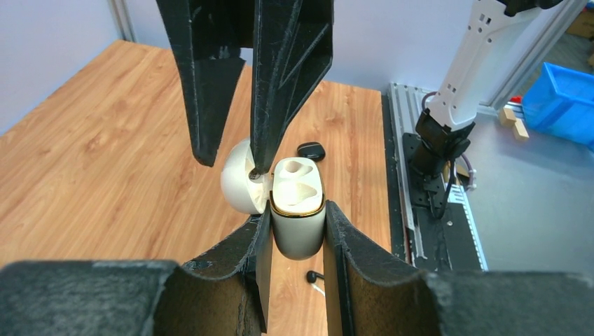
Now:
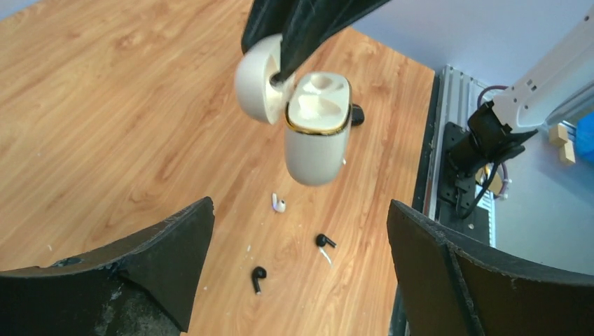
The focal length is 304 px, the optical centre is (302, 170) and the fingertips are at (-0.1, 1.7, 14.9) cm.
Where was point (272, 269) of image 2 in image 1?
[271, 317]
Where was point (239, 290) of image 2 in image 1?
out of view
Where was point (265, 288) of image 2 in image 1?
out of view
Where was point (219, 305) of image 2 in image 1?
out of view
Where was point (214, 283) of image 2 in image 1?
out of view
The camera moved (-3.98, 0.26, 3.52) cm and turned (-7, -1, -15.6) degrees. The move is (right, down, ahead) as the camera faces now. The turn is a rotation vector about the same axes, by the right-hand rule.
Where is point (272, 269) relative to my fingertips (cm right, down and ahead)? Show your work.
Match in image 1: (271, 317)
Lens distortion: small
With the camera's turn undone = (271, 317) rotated by (7, 1, 15.6) degrees = (246, 262)
Parallax in x = 246 - 272 = -26 px
Pixels from centre = 246 - 302 = -56 px
Depth = (focal length · move right - pixels from centre · move ahead) / parallax = (304 · (-3.98) - (-56) · 3.52) / (-26) = (-1209.92 - (-197.12)) / (-26) = -1012.8 / (-26) = 39.0 cm
Right of the camera = (x - centre x) · depth / focal length = (272 - 302) · 39.0 / 304 = -3.8 cm
Down from the camera = (y - centre y) · depth / focal length = (269 - 170) · 39.0 / 304 = 12.7 cm
From the fingertips = (right, down, depth) - fingertips = (-3.8, 12.7, 39.0) - (-0.1, 1.7, 14.9) = (-3.7, 11.0, 24.1) cm
If I closed now, would that point be between the fingertips? no
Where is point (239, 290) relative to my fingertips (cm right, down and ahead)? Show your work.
Match in image 1: out of view, so can't triangulate
Estimated depth ≈ 36.7 cm
Right of the camera = (x - centre x) · depth / focal length = (239 - 302) · 36.7 / 304 = -7.6 cm
Down from the camera = (y - centre y) · depth / focal length = (290 - 170) · 36.7 / 304 = 14.5 cm
From the fingertips = (right, down, depth) - fingertips = (-7.6, 14.5, 36.7) - (-0.1, 1.7, 14.9) = (-7.5, 12.8, 21.8) cm
If I closed now, would that point be between the fingertips? no
